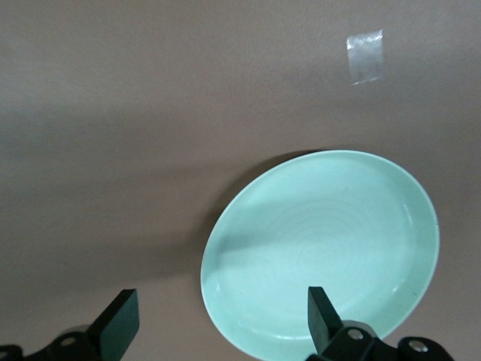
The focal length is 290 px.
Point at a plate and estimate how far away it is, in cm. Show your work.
Pixel: (341, 221)
Edges: (201, 287), (436, 220)
Span in pixels = √((436 − 201)² + (287 − 220)²) = 244 px
Real span ≈ 18.7 cm
Depth = focal length × real span ÷ span in pixels = 290 × 18.7 ÷ 244 = 22.2 cm
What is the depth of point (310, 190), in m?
0.217
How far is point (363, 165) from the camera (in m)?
0.213
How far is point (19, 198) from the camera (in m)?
0.195
